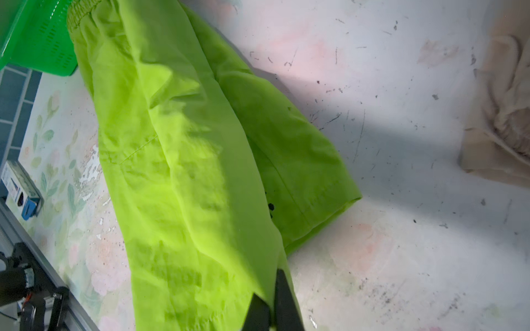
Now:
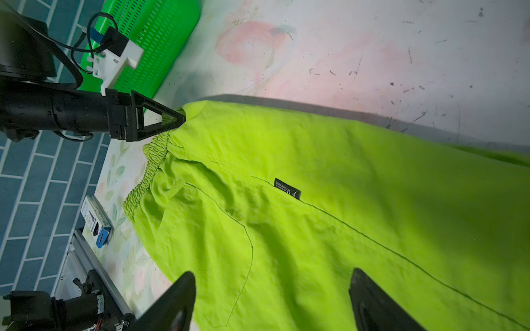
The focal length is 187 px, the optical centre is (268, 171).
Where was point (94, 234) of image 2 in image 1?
[19, 205]
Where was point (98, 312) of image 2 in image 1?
[27, 286]
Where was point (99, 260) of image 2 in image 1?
[27, 233]
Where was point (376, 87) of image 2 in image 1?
[304, 83]
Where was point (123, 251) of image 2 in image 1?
[54, 224]
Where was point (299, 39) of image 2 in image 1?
[244, 15]
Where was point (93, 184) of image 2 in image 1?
[17, 148]
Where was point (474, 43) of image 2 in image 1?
[386, 54]
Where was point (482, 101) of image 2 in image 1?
[382, 111]
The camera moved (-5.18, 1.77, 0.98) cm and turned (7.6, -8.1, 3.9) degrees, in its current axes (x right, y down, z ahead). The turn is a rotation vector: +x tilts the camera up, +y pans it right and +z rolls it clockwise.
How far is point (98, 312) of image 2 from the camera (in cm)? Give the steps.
Same point in image 1: (27, 286)
Lens distortion: small, but non-square pixels can throw off triangulation
Estimated depth ≈ 38.2 cm
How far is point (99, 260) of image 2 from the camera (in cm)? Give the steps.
Same point in image 1: (27, 233)
Lens distortion: small, but non-square pixels can throw off triangulation
Estimated depth ≈ 47.4 cm
